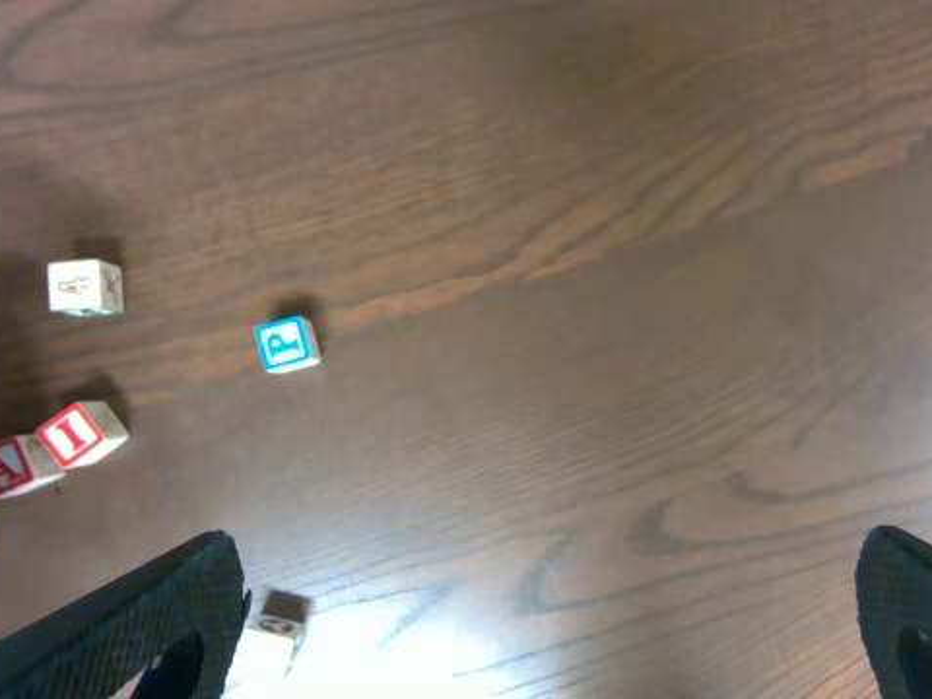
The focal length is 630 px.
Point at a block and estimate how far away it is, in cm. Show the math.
Location: (86, 280)
Opposite edges: (83, 261), (87, 315)
Apparent size = √((87 − 83)² + (315 − 261)²) = 54 px
Physical size ≈ 3.4 cm
Depth = focal length × physical size ÷ apparent size = 630 × 3.4 ÷ 54 = 39.7 cm
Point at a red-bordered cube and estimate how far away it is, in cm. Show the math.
Location: (12, 465)
Opposite edges: (4, 439), (25, 492)
Apparent size = √((25 − 4)² + (492 − 439)²) = 57 px
Physical size ≈ 3.4 cm
Depth = focal length × physical size ÷ apparent size = 630 × 3.4 ÷ 57 = 37.6 cm
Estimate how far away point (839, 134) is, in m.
0.492
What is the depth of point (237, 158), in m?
0.438
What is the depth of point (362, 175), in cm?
44.7
